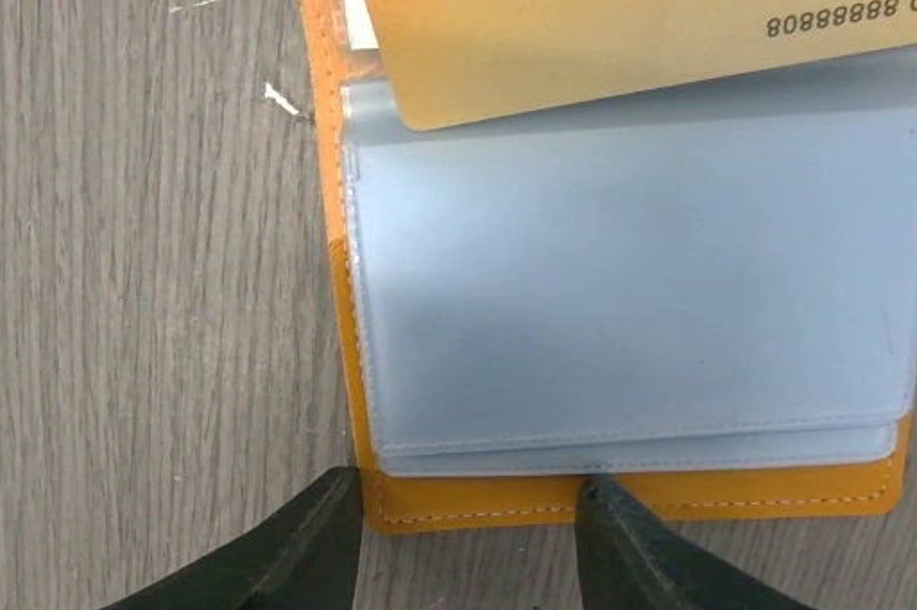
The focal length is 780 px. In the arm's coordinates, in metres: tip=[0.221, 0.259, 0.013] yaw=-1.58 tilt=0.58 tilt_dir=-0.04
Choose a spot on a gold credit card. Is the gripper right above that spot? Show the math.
Gold credit card: at (590, 45)
Where the gripper would land: (463, 487)
Gap right in the picture ≈ 0.018 m
Gap up in the picture ≈ 0.076 m
Picture right, in the arm's axes = (cos(yaw), sin(yaw)) = (cos(-1.58), sin(-1.58)) = (-0.009, -1.000)
Picture up, in the arm's axes = (-sin(yaw), cos(yaw)) = (1.000, -0.009)
Move = gap right · picture right + gap up · picture up = 0.018 · (-0.009, -1.000) + 0.076 · (1.000, -0.009) = (0.076, -0.019) m
Target = tip + move = (0.221, 0.259) + (0.076, -0.019) = (0.297, 0.240) m
Distance to move = √(0.076² + (-0.019)²) = 0.078 m
Lined up (within 0.02 m)? 0.078 ≥ 0.02, so no
